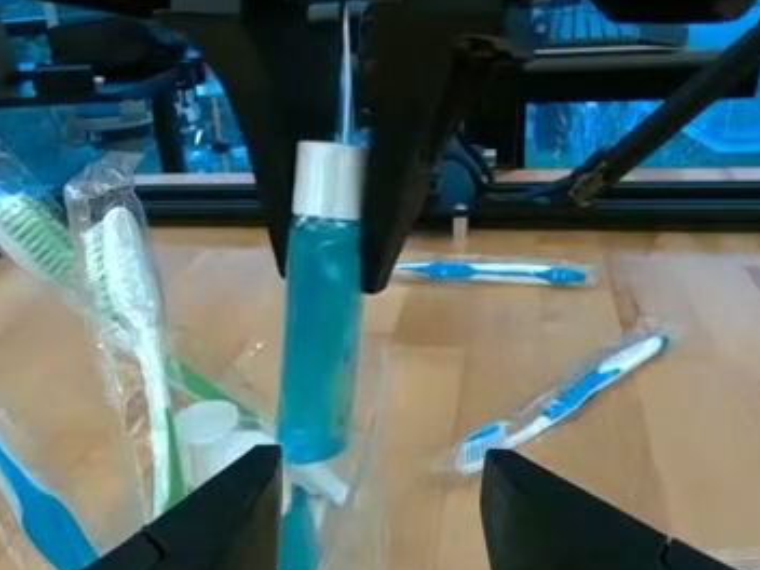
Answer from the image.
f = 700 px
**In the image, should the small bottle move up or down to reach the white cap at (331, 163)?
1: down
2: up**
2

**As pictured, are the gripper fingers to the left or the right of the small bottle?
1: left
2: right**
2

